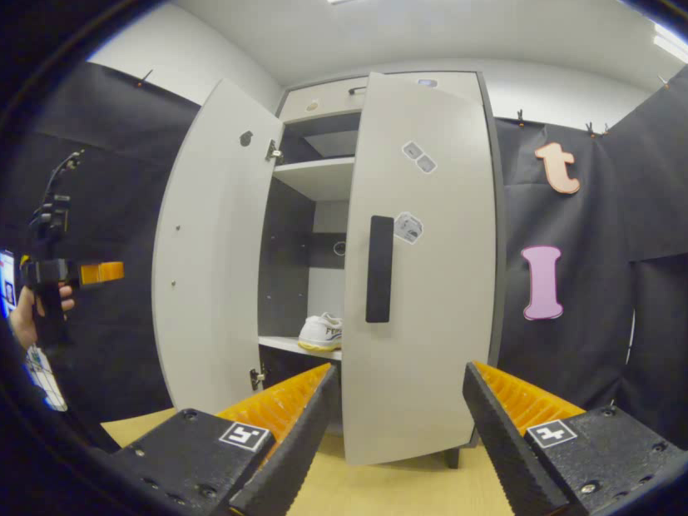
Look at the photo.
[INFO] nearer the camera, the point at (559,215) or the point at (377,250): the point at (377,250)
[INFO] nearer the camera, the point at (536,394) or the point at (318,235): the point at (536,394)
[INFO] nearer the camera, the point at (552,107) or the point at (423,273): the point at (423,273)
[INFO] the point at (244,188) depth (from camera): 528 mm
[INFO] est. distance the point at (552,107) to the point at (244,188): 1548 mm
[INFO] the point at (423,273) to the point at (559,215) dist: 862 mm
